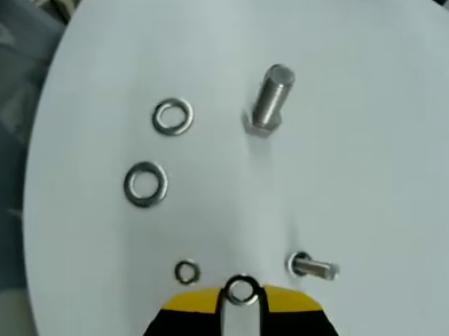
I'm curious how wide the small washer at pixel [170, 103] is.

1.3 inches

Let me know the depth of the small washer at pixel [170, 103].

7.7 inches

